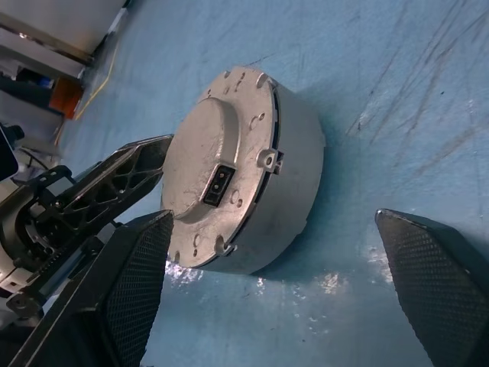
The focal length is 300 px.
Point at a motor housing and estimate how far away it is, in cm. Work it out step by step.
Location: (297, 179)
Edge pixels: (228, 272), (256, 69)
Apparent size = sqrt((256 - 228)**2 + (272 - 69)**2) = 205 px
True size ~ 8.7 cm
Depth = focal length * true size / apparent size = 300 * 8.7 / 205 = 12.7 cm
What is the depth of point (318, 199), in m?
0.138
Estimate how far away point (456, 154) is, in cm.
10.0
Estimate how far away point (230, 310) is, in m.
0.166
